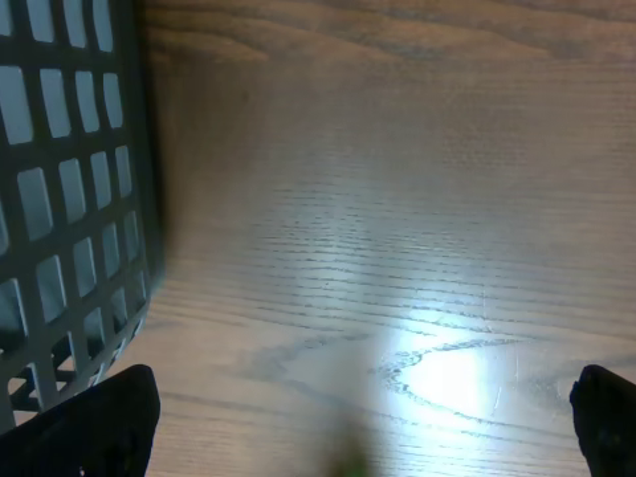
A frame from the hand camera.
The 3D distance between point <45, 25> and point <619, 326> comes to 352 mm.
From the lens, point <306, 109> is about 264 mm away.
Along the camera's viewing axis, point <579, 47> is 225 mm out.
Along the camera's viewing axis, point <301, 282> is 302 mm out.
